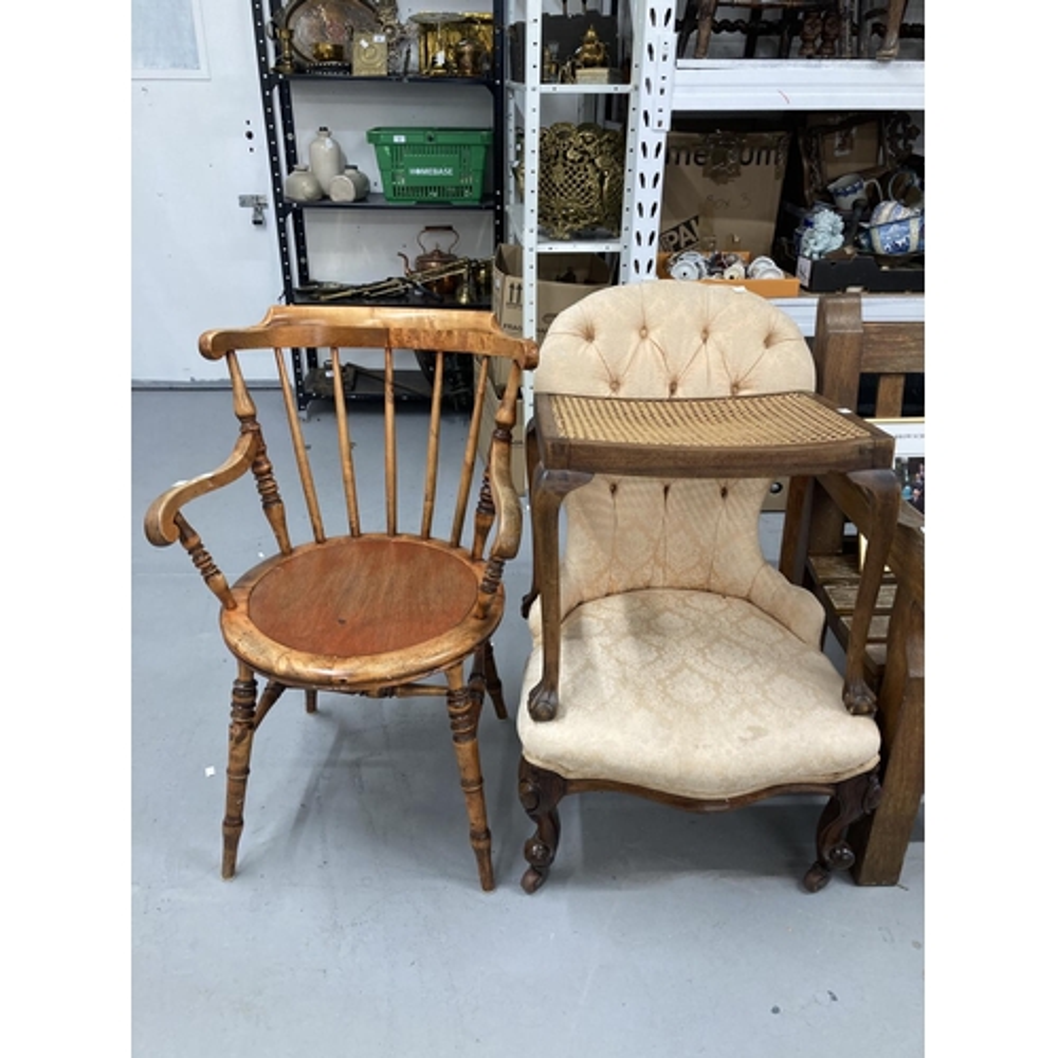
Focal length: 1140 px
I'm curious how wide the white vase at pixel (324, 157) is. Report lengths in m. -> 0.10
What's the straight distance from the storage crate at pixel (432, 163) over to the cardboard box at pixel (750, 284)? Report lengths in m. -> 1.20
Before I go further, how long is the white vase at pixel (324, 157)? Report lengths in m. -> 0.19
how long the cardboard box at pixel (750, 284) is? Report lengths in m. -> 0.36
